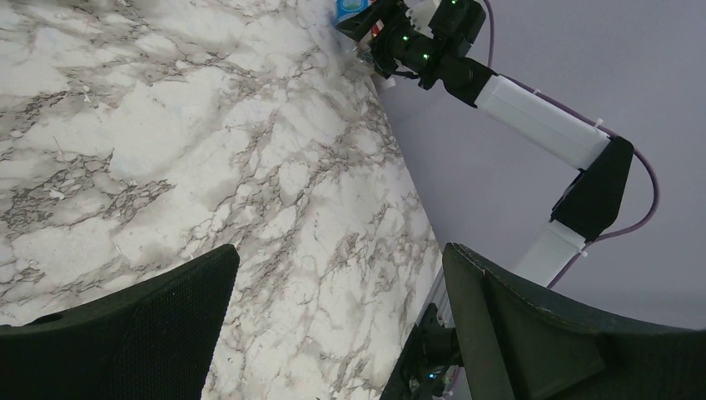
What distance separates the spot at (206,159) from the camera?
about 37.6 cm
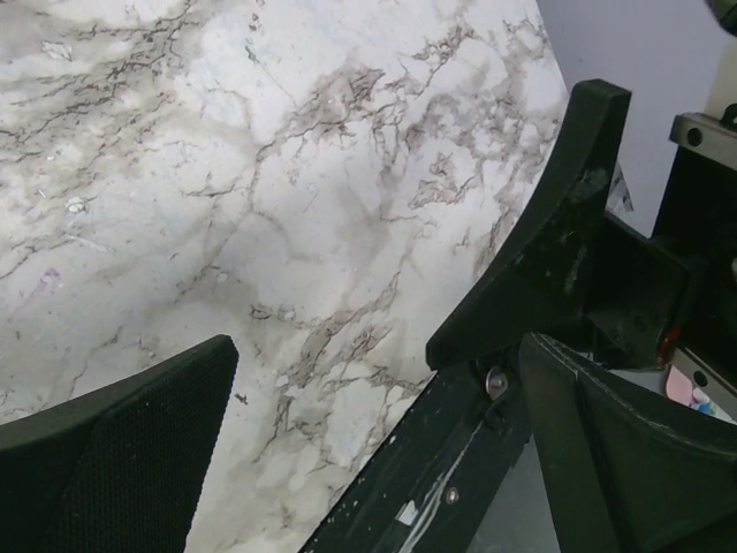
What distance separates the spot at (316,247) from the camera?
about 31.3 cm
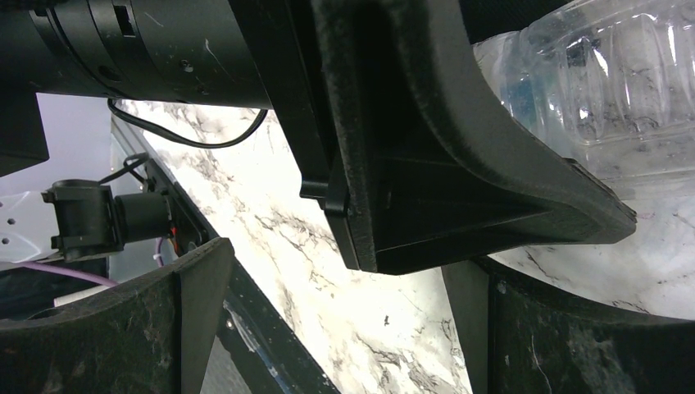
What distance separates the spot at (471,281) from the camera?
about 11.1 cm
